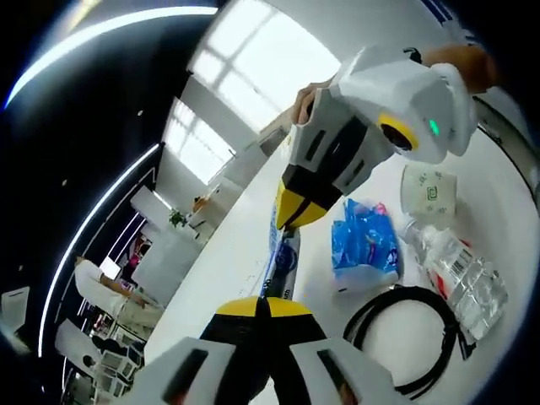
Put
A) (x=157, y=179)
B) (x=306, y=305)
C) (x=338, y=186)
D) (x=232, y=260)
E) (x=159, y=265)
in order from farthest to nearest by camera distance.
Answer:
(x=157, y=179) > (x=159, y=265) > (x=232, y=260) > (x=306, y=305) > (x=338, y=186)

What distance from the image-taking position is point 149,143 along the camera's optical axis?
3537 millimetres

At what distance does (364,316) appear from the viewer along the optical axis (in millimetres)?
159

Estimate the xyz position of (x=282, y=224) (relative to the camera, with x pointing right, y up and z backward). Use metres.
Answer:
(0.014, -0.010, -0.166)

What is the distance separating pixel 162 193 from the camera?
5876 millimetres

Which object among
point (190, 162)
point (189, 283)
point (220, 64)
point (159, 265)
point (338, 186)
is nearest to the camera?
point (338, 186)

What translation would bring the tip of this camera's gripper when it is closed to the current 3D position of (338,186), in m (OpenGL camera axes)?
(0.063, 0.074, -0.016)

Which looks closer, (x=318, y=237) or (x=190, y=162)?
(x=318, y=237)

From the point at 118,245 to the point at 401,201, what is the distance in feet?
20.387

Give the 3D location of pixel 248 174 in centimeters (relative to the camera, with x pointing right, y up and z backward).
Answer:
(-17.5, 37.9, -163.7)

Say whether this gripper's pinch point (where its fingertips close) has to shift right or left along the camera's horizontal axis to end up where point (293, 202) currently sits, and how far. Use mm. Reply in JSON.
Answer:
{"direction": "right", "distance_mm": 24}

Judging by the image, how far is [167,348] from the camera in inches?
17.02

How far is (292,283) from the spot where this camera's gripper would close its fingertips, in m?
0.023

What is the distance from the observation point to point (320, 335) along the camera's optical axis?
0.061 metres

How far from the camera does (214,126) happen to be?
283.4cm

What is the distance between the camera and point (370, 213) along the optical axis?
237mm

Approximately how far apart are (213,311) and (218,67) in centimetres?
289.9

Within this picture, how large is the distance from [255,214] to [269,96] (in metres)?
2.112

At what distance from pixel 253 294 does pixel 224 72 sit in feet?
9.254

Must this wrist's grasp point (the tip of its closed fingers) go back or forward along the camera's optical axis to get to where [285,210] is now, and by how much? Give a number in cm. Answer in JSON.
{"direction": "forward", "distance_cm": 3.0}

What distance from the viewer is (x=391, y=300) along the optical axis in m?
0.147

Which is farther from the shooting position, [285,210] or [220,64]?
[220,64]

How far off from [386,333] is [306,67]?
92.95 inches

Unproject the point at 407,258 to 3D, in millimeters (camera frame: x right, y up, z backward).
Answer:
(181, -57, -171)

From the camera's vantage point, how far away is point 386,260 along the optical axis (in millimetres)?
173

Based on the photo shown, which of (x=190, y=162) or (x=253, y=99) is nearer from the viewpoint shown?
(x=253, y=99)

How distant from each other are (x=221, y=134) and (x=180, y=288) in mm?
2829
